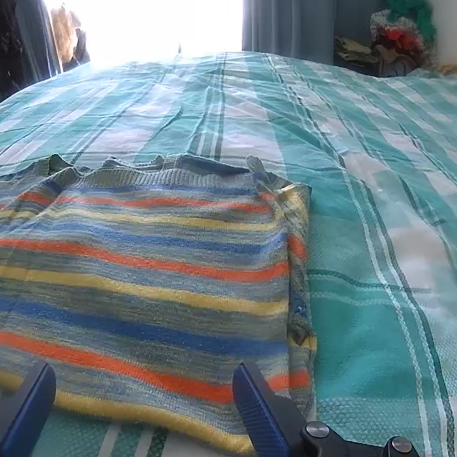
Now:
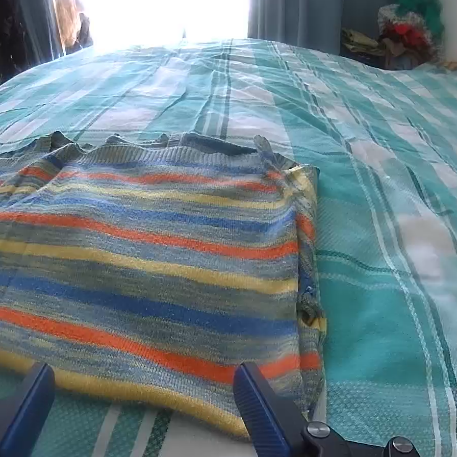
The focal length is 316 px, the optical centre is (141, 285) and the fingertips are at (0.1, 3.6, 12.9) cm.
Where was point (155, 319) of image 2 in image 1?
[151, 343]
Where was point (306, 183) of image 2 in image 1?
[298, 203]
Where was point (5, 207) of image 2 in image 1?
[6, 233]
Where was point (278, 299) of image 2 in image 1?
[269, 320]
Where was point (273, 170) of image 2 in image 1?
[265, 191]
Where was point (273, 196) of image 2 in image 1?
[265, 217]
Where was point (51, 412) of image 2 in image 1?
[53, 426]
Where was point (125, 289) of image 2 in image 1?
[123, 314]
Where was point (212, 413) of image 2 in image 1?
[206, 431]
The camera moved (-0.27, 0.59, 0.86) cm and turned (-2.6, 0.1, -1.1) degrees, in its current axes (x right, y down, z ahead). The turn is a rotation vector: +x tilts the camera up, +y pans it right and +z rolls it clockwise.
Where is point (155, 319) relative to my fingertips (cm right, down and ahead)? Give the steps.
Same point in image 1: (151, 343)
Lens distortion: small
With the camera's turn undone = (151, 343) rotated by (2.6, -0.1, 1.1) degrees = (149, 328)
Shift in y = 328 − 319 = 9 px, too small to triangulate
Depth ≈ 16.4 cm
Right of the camera = (x − centre x) × depth / focal length = (155 − 141) × 16.4 / 316 = 0.7 cm
Down from the camera = (y − centre y) × depth / focal length = (319 − 285) × 16.4 / 316 = 1.8 cm
From the fingertips = (right, down, depth) − fingertips = (0.7, 1.8, 16.4) − (0.1, 3.6, 12.9) = (0.6, -1.8, 3.5) cm
Is that point where the fingertips would close? no
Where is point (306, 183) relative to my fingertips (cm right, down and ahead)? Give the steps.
Same point in image 1: (298, 203)
Lens distortion: too large to triangulate
Depth ≈ 22.1 cm
Right of the camera ≈ 13.3 cm
Down from the camera ≈ -8.2 cm
From the fingertips = (right, down, depth) − fingertips = (13.3, -8.2, 22.1) − (0.1, 3.6, 12.9) = (13.2, -11.8, 9.2) cm
Is that point where the fingertips would close? no
